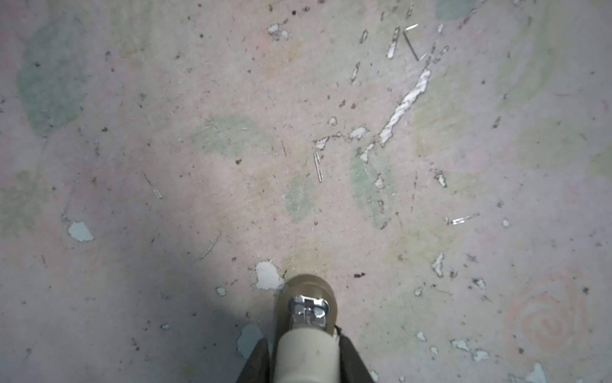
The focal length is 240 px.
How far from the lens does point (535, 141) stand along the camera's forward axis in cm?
10.6

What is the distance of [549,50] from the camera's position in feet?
0.34

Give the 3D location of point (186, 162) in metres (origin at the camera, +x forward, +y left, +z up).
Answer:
(0.110, 0.055, 0.012)

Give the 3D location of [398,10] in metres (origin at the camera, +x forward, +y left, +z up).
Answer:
(0.102, -0.037, 0.067)

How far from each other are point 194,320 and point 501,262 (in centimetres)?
15.1

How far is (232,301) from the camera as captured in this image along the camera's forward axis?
0.382 ft

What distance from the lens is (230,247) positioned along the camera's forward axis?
0.11m

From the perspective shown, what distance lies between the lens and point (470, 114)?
0.10 m

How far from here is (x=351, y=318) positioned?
0.379ft

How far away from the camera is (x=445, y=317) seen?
114 millimetres

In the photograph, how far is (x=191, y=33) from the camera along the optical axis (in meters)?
0.10

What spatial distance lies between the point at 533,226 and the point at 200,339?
0.17 meters

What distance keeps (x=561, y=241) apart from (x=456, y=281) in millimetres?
48

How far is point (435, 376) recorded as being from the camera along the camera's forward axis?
4.63 inches

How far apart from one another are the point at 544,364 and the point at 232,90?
7.59 inches

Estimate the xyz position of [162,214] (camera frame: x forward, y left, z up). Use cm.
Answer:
(11.3, 6.8, -1.0)

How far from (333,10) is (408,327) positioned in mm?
137

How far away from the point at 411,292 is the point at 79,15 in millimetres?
186
